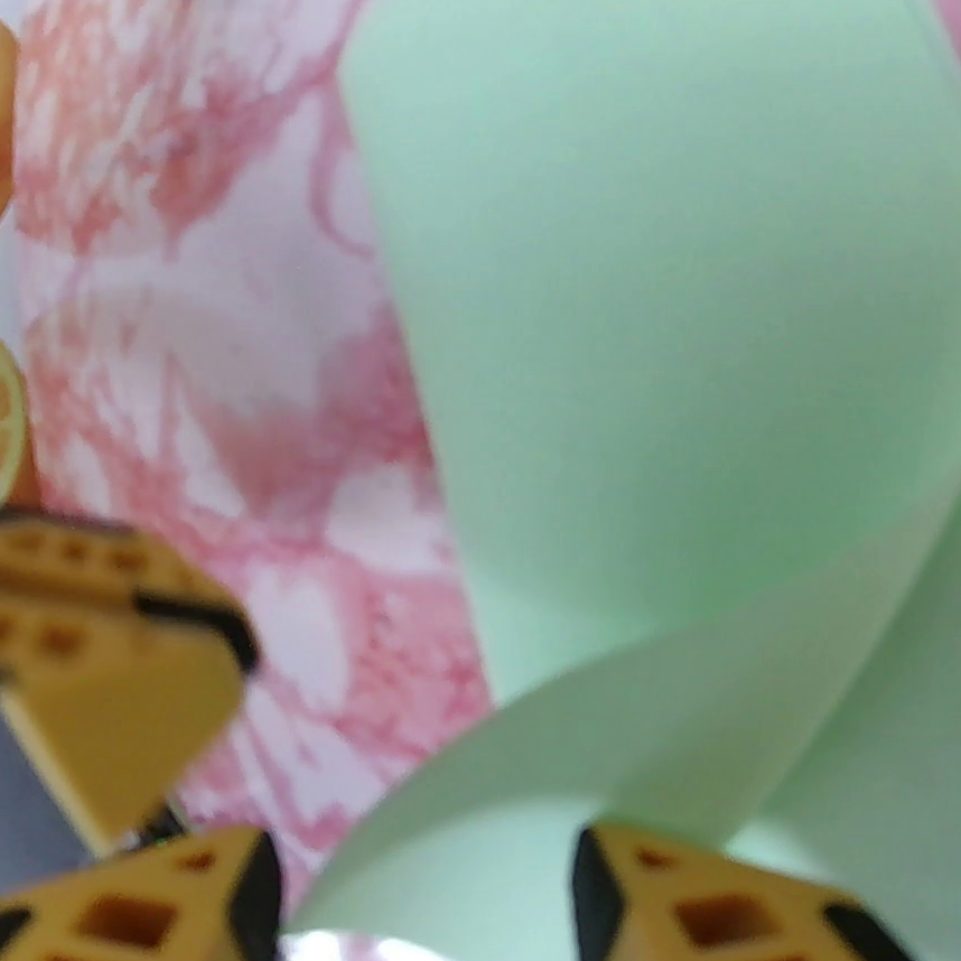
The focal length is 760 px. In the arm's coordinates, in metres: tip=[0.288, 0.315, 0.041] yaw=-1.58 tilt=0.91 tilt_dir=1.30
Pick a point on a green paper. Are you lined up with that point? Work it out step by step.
Green paper: at (707, 267)
Where the gripper would land if lowered vertically: (525, 832)
Error right in the picture ≈ 0.008 m
Error up in the picture ≈ 0.076 m
Picture right, in the arm's axes = (cos(yaw), sin(yaw)) = (cos(-1.58), sin(-1.58)) = (-0.009, -1.000)
Picture up, in the arm's axes = (-sin(yaw), cos(yaw)) = (1.000, -0.009)
Move = error right × picture right + error up × picture up = 0.008 × (-0.009, -1.000) + 0.076 × (1.000, -0.009) = (0.076, -0.009) m
Goal = tip + move = (0.288, 0.315) + (0.076, -0.009) = (0.364, 0.306) m
Distance to move = √(0.076² + (-0.009)²) = 0.077 m
Lined up (within 0.02 m)? 0.077 ≥ 0.02, so no
